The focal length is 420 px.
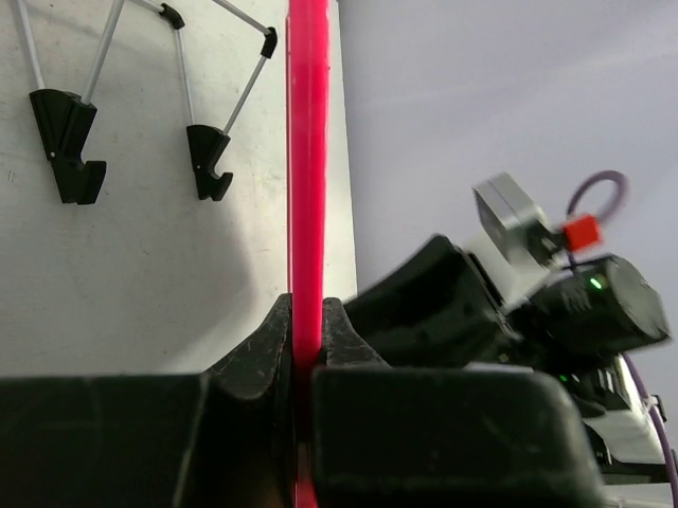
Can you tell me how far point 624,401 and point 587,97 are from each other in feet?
1.988

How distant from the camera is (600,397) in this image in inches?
13.13

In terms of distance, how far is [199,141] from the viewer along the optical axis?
15.45 inches

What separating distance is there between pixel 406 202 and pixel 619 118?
1.308 feet

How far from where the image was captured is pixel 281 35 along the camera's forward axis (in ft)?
1.940

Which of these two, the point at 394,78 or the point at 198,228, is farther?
the point at 394,78

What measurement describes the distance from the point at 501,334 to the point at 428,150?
25.60 inches

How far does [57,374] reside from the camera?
0.266 metres

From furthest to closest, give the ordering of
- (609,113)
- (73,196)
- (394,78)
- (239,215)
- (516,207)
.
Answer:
(394,78) → (609,113) → (239,215) → (73,196) → (516,207)

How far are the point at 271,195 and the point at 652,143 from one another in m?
0.657

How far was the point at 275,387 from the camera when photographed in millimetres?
74

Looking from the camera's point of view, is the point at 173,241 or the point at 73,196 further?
the point at 173,241

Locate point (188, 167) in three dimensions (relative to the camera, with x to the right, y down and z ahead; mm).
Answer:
(-136, -86, 394)

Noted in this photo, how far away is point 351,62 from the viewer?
88.8 cm

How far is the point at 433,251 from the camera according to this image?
287mm

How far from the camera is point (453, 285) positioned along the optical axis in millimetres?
279

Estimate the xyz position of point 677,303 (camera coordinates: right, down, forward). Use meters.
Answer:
(0.585, 0.076, 0.695)

